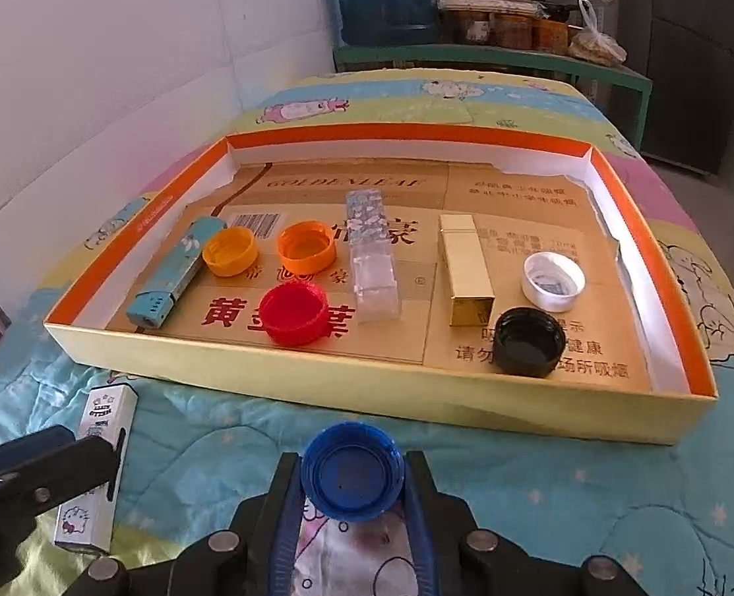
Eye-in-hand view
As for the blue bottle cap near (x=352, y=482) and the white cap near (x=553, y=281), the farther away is the white cap.
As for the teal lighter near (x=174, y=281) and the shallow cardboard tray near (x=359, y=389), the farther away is the teal lighter.
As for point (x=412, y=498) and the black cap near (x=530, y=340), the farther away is the black cap near (x=530, y=340).
